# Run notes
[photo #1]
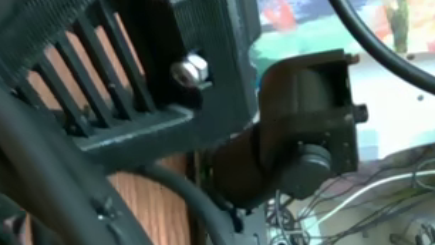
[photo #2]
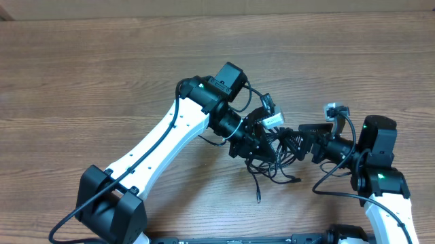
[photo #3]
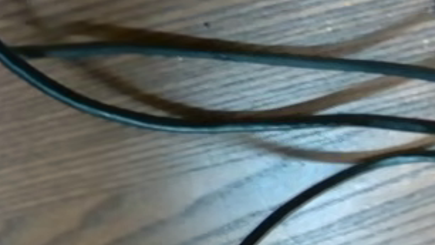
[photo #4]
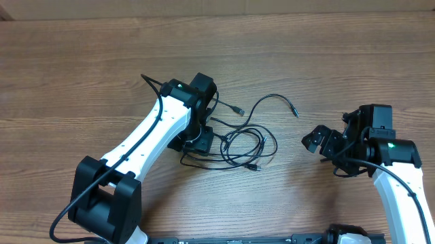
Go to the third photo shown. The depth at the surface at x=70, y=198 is 19.0 centimetres.
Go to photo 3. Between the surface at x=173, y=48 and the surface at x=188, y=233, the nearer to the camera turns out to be the surface at x=173, y=48.
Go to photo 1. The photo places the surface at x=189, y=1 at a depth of 9.1 centimetres.
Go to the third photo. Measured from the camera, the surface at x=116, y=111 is 16.0 centimetres away.
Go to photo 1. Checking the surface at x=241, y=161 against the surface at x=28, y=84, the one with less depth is the surface at x=28, y=84.
